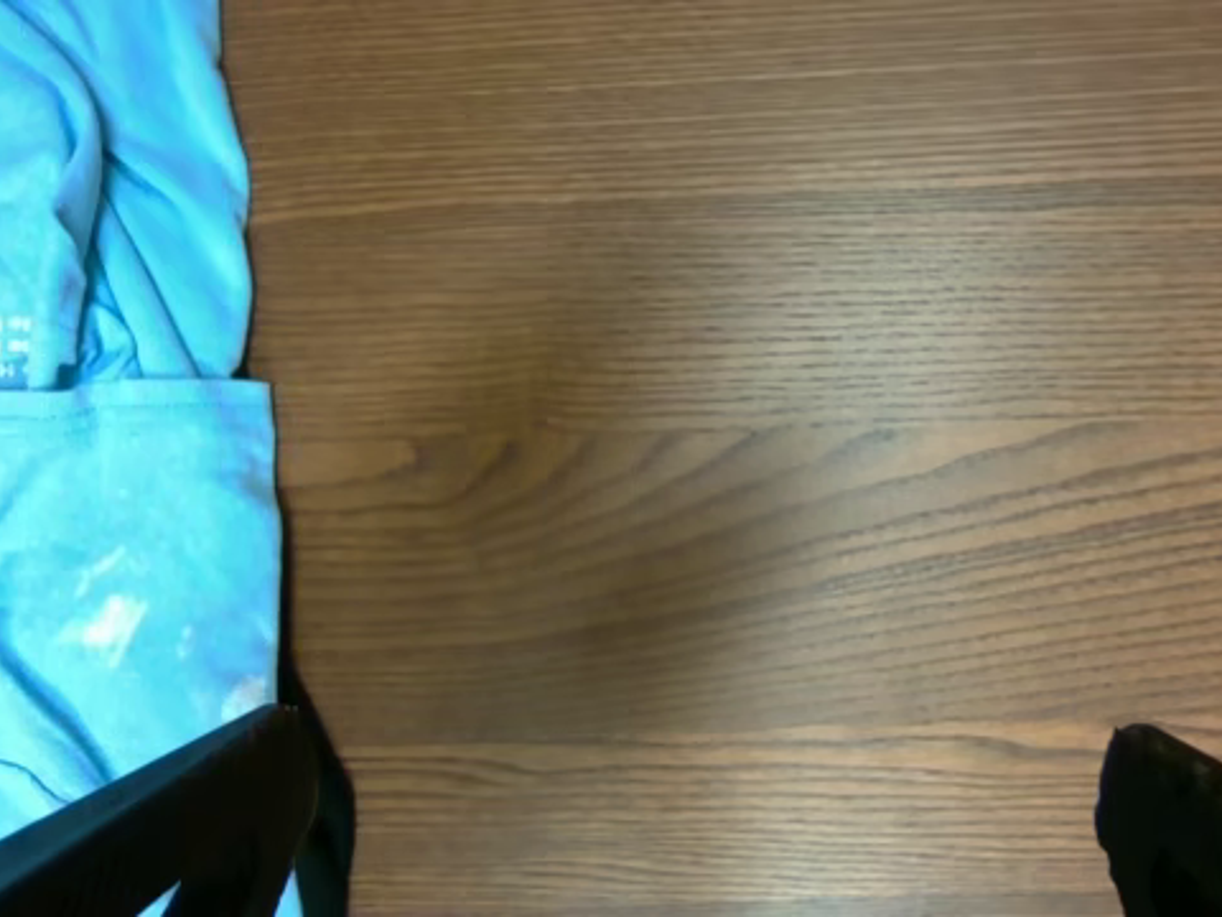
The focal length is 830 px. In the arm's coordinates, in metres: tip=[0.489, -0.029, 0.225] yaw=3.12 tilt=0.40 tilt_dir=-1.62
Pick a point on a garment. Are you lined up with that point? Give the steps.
Garment: at (85, 436)
Going straight down, the gripper lands at: (703, 511)
Offset right in the picture ≈ -0.220 m
Offset up in the picture ≈ 0.028 m
Picture right, in the arm's axes = (cos(yaw), sin(yaw)) = (cos(3.12), sin(3.12)) = (-1.000, 0.022)
Picture up, in the arm's axes = (-sin(yaw), cos(yaw)) = (-0.022, -1.000)
Move = offset right · picture right + offset up · picture up = -0.220 · (-1.000, 0.022) + 0.028 · (-0.022, -1.000) = (0.219, -0.033) m
Target = tip + move = (0.489, -0.029) + (0.219, -0.033) = (0.708, -0.062) m
Length of the move = √(0.219² + (-0.033)²) = 0.221 m
Lined up (within 0.02 m)? 0.221 ≥ 0.02, so no
